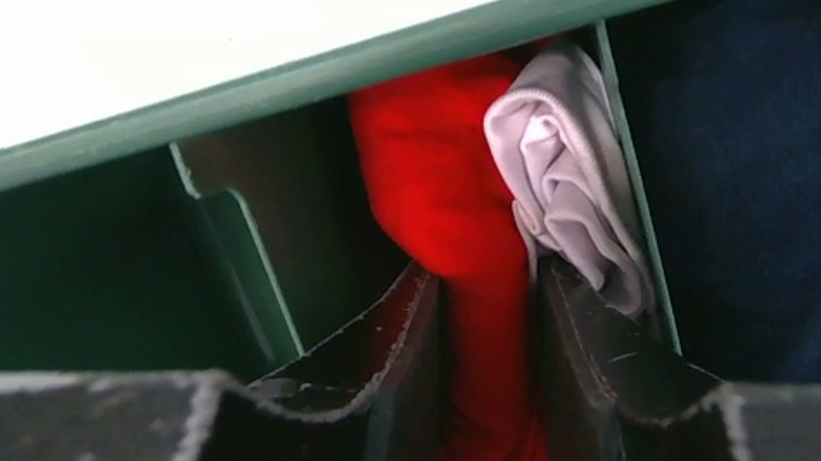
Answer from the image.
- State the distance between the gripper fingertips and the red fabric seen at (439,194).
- 1.4 inches
